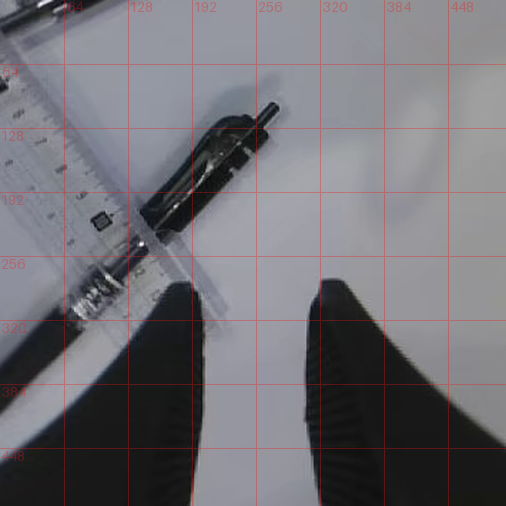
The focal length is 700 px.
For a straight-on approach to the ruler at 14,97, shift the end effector 7 cm to the left and 1 cm up.
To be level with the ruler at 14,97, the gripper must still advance 9 cm.
